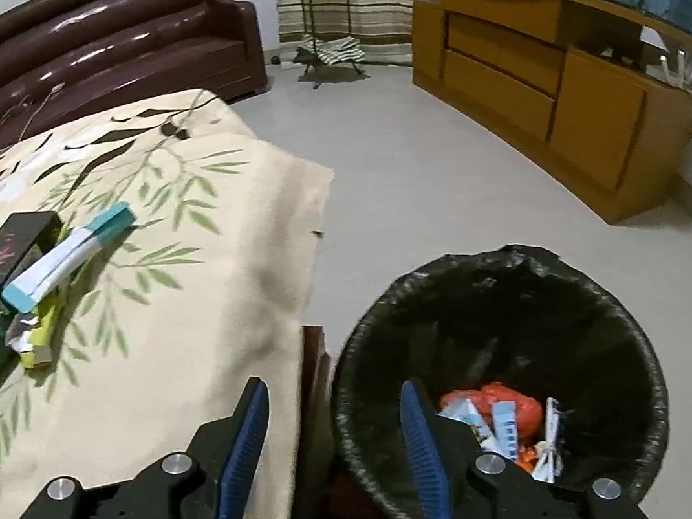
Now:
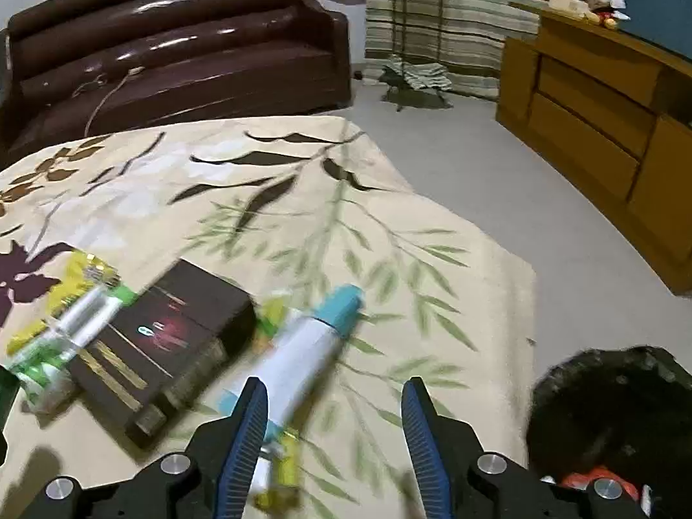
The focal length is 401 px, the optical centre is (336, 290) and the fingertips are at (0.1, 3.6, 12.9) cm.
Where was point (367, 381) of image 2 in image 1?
[123, 271]
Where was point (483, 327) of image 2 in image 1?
[235, 216]
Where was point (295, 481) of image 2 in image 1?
[50, 348]
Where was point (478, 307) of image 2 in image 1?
[237, 201]
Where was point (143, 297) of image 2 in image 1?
out of view
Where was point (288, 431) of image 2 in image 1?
[47, 311]
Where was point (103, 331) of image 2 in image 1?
out of view
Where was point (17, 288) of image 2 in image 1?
out of view
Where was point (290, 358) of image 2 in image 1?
[55, 257]
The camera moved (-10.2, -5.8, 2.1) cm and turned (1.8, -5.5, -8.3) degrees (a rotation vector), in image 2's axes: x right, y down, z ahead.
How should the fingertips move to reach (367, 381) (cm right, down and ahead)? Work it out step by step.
In image 1: (123, 271)
Lens distortion: too large to triangulate
Depth by eye ≈ 17.1 cm
Right of the camera = (x - centre x) × depth / focal length = (367 - 336) × 17.1 / 401 = 1.3 cm
Down from the camera = (y - centre y) × depth / focal length = (381 - 290) × 17.1 / 401 = 3.9 cm
From the fingertips = (right, down, depth) - fingertips = (1.3, 3.9, 17.1) - (0.1, 3.6, 12.9) = (1.2, 0.3, 4.2) cm
Would the fingertips close on that exact spot? no
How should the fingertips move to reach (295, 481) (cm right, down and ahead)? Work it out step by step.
In image 1: (50, 348)
Lens distortion: too large to triangulate
Depth by eye ≈ 12.8 cm
Right of the camera ≈ -1.4 cm
Down from the camera ≈ 6.7 cm
From the fingertips = (right, down, depth) - fingertips = (-1.4, 6.7, 12.8) - (0.1, 3.6, 12.9) = (-1.5, 3.1, -0.1) cm
Would the fingertips close on that exact spot? no
